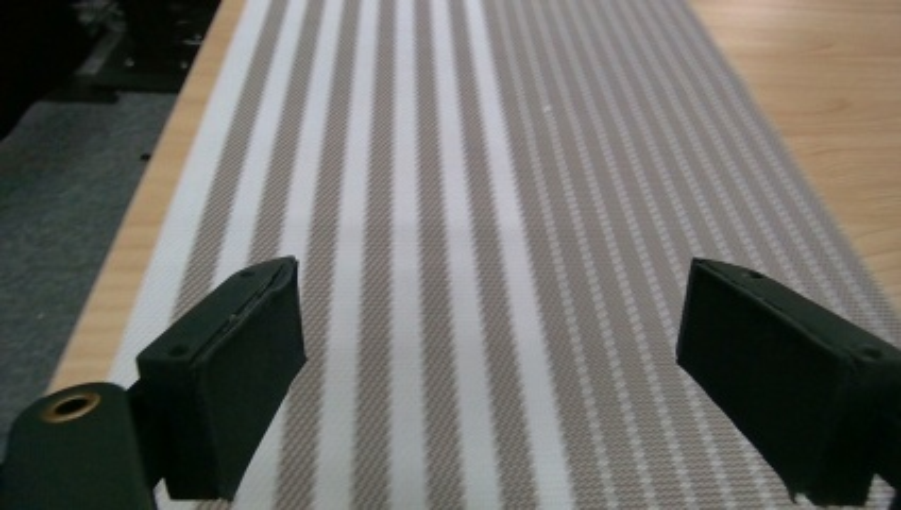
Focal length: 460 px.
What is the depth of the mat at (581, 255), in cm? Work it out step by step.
True span: about 29.9 cm
Opposite edges: (154, 255), (855, 255)
Apparent span = 855 - 154 = 701 px
Depth = focal length * true span / apparent span = 460 * 29.9 / 701 = 19.6 cm
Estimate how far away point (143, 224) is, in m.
0.19
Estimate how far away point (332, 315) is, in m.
0.17
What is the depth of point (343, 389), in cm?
15.5
